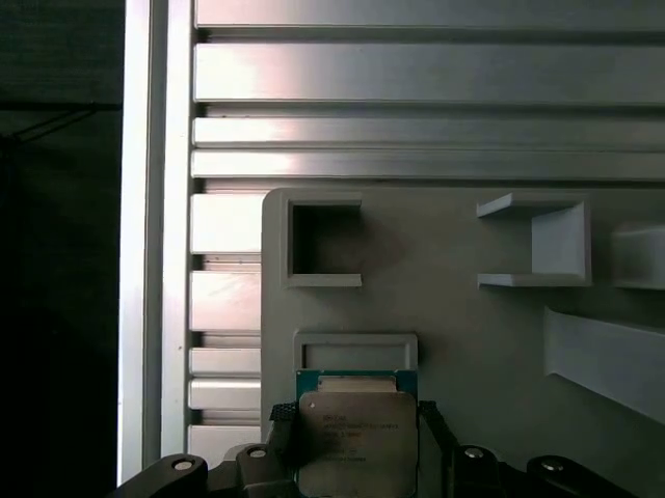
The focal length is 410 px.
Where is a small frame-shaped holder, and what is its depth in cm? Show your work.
Location: (557, 215)
Edge pixels: (533, 193), (535, 286)
Size in pixels = √((535 − 533)² + (286 − 193)²) = 93 px
Real size ≈ 3.8 cm
Depth = focal length × real size ÷ size in pixels = 410 × 3.8 ÷ 93 = 16.8 cm
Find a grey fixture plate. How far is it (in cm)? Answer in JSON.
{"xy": [421, 249], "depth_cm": 20.5}
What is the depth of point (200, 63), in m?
0.216
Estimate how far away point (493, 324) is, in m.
0.204
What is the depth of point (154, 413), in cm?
21.3
